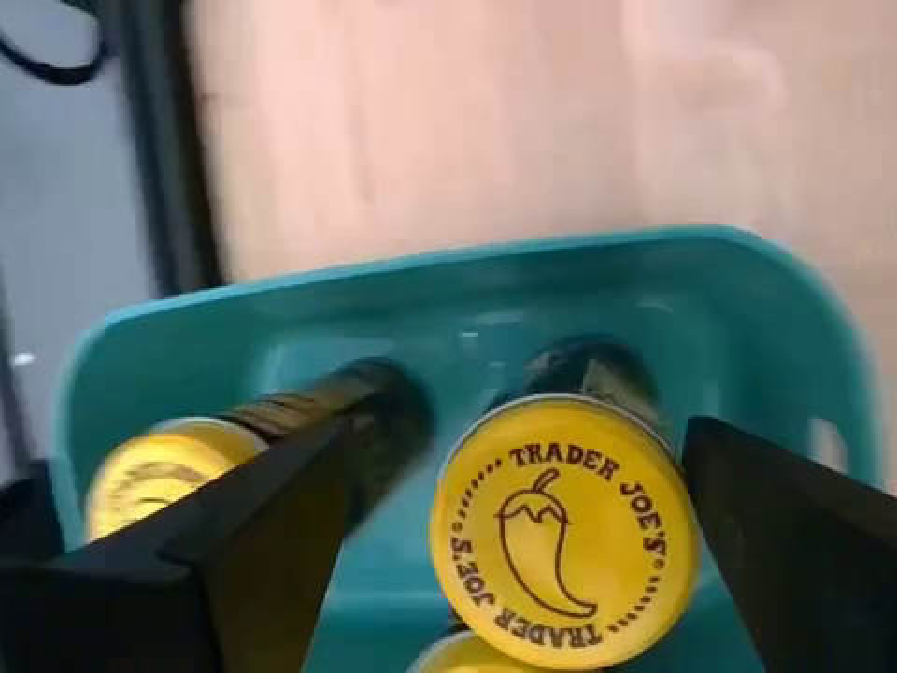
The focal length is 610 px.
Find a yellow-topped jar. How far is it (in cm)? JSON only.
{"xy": [565, 539], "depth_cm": 10.1}
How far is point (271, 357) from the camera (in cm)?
22.5
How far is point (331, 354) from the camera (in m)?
0.22
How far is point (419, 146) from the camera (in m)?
0.21
